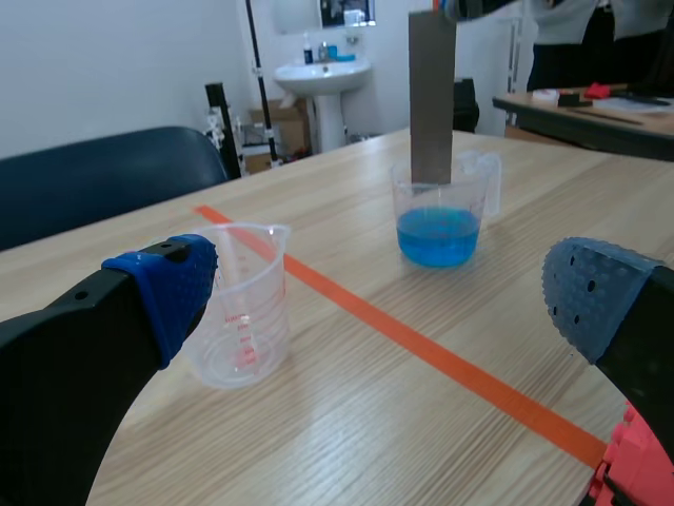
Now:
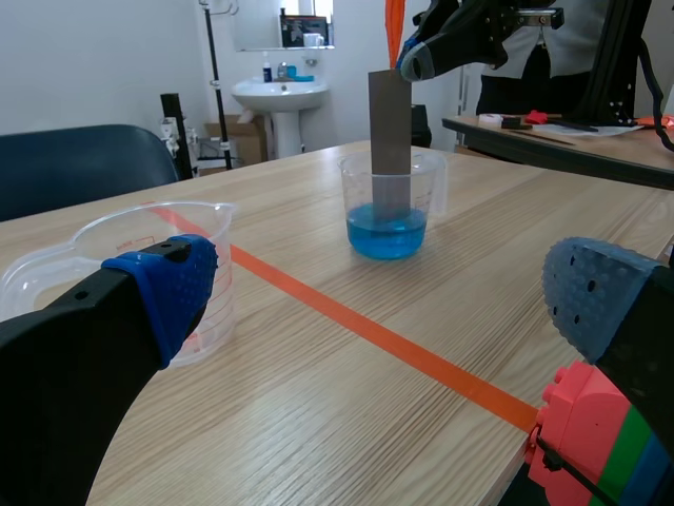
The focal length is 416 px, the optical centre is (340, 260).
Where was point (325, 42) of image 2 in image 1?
[366, 18]
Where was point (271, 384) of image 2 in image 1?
[327, 406]
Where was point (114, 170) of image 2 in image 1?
[167, 171]
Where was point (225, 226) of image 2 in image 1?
[280, 253]
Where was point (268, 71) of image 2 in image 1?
[308, 52]
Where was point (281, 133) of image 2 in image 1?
[324, 116]
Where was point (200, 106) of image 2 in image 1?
[243, 93]
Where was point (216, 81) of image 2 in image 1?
[258, 68]
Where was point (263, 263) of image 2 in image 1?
[314, 272]
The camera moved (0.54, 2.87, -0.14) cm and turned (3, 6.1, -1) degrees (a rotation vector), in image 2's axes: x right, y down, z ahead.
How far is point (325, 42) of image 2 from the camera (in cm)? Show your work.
Same point in image 1: (366, 18)
Lens distortion: small
With the camera's turn undone = (366, 18) rotated by (-3, -6.1, 1) degrees = (325, 47)
Parallax in y = 47 − 42 = 5 px, too small to triangulate
Depth ≈ 257.4 cm
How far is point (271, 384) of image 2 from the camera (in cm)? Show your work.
Same point in image 1: (327, 406)
Lens distortion: small
With the camera's turn undone = (327, 406) rotated by (-3, -6.1, 1) degrees = (279, 432)
Parallax in y = 432 − 384 = 48 px
Pixels from centre = 432 − 260 = 172 px
Depth = (focal length × move down − pixels from centre × move ahead) ÷ parallax = (416 × 2.87 − 172 × (-0.14)) ÷ 48 = (1193.92 − (-24.08)) ÷ 48 = 1218 ÷ 48 = 25.4 cm
